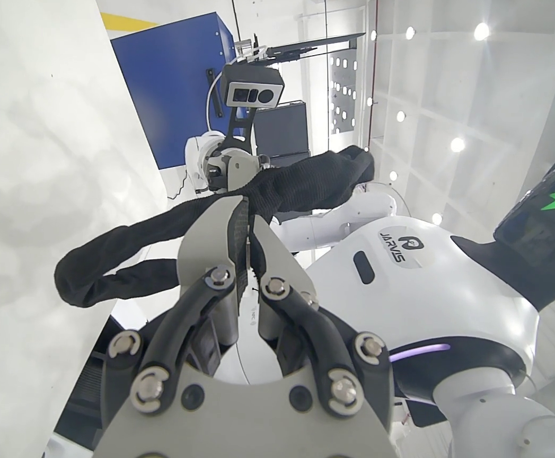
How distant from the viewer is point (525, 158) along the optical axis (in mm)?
3844

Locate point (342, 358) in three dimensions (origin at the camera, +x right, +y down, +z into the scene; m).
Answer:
(0.017, 0.034, 0.069)

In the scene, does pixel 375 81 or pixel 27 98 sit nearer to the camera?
pixel 27 98

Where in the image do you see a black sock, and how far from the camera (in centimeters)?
[306, 185], 15.9 centimeters

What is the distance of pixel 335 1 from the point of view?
5.58 m

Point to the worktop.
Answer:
[3, 121]

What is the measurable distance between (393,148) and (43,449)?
23.139ft

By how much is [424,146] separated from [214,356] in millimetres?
6370

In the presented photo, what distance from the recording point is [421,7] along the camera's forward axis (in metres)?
4.43

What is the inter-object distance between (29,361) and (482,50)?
5.73m

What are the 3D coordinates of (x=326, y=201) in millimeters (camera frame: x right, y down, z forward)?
(31, -18, 167)

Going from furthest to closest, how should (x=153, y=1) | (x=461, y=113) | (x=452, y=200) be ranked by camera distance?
1. (x=452, y=200)
2. (x=461, y=113)
3. (x=153, y=1)

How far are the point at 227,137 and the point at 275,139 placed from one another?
379.4 centimetres

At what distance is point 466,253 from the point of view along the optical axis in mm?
399

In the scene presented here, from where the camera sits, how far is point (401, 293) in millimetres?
364

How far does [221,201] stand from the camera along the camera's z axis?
0.12 m

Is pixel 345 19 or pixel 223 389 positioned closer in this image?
pixel 223 389

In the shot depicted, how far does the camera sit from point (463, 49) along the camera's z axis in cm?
406.9

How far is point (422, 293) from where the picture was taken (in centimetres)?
35.5
